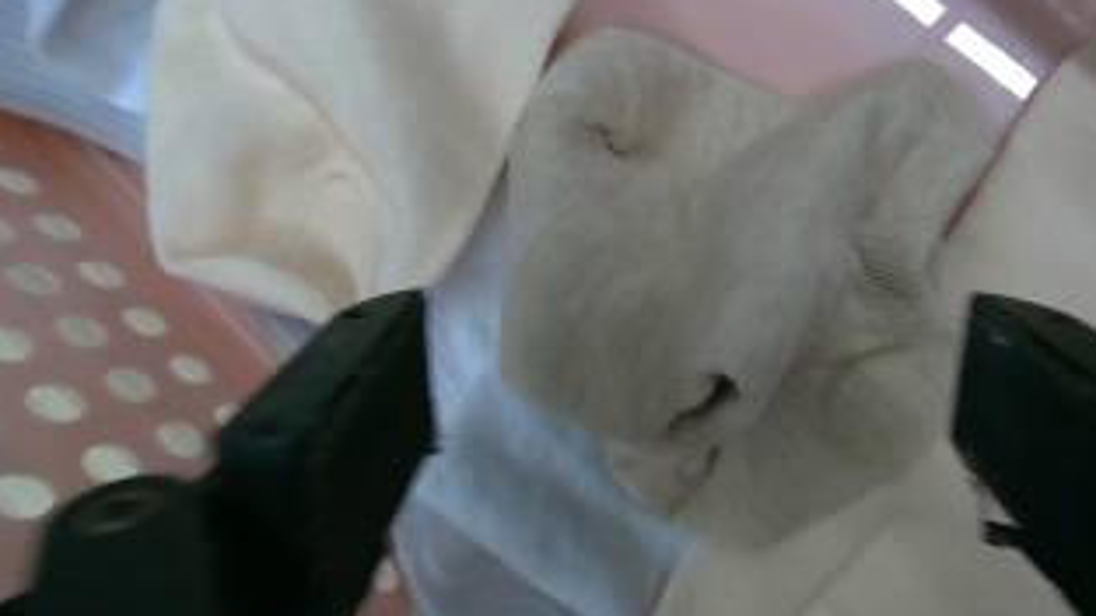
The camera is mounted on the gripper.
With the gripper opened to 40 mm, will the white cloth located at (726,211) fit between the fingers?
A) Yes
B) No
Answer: B)
